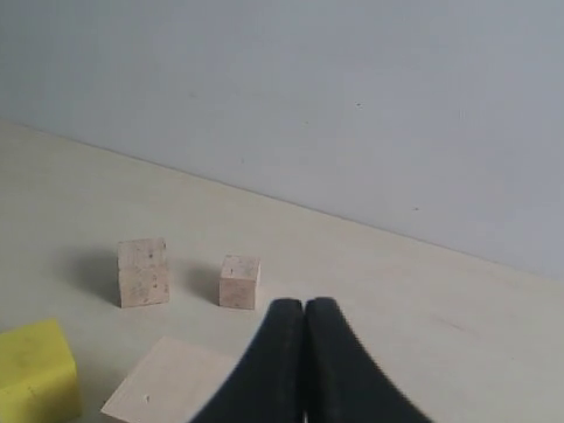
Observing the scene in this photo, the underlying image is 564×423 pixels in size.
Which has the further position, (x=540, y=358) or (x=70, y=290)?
(x=70, y=290)

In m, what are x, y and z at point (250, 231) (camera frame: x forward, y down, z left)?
(0.753, 0.026, 0.041)

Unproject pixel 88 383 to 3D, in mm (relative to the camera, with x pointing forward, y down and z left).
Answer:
(532, 153, 173)

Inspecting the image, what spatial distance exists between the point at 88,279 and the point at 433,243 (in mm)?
427

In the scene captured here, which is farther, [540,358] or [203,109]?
[203,109]

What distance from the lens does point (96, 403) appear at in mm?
514

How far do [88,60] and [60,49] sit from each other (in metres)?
0.052

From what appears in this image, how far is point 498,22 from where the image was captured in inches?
23.57

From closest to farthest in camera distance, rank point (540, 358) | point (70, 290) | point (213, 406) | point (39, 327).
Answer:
point (213, 406) < point (39, 327) < point (540, 358) < point (70, 290)

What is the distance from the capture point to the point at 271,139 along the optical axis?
78.8 cm

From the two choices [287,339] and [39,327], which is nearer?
[287,339]

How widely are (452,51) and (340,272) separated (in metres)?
0.284

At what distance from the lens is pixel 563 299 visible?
2.205 feet

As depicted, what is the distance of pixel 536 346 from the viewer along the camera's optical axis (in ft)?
1.982

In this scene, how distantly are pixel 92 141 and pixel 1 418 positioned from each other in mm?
558

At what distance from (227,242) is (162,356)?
282 mm

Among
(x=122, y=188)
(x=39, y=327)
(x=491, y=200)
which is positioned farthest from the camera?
(x=122, y=188)

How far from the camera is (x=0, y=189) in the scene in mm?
805

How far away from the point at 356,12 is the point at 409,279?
12.60 inches

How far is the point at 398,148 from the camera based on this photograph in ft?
2.340

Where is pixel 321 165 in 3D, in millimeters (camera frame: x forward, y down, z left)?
(773, -62, -54)

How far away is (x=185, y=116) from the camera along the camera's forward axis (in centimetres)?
83.4

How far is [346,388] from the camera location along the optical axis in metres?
0.083
